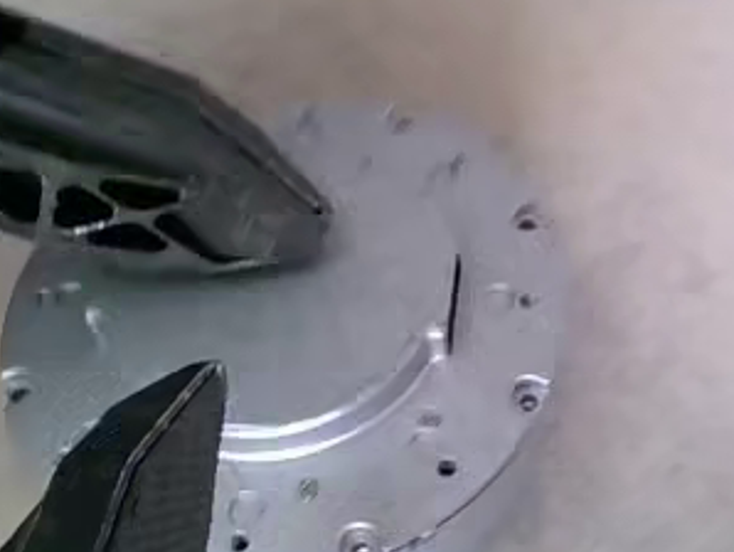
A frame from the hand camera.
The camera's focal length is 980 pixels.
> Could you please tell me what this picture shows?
It shows two dark gripper fingers over a round, silvery metal plate with holes and a curved ridge, lying on a pale surface.
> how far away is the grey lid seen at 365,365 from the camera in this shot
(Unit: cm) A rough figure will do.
14 cm.
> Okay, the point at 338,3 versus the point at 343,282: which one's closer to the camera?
The point at 343,282.
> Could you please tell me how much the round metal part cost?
Sorry, the photo can't tell me that.
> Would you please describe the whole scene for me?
A round, silver-grey metal part with small holes, a narrow dark slot and a shiny curved ridge lies on a plain, pale surface. Two dark gripper fingers reach in from the left side and the lower left, and the upper one has openings in its side. The image is somewhat blurry.
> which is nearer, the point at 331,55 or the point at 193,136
The point at 193,136.
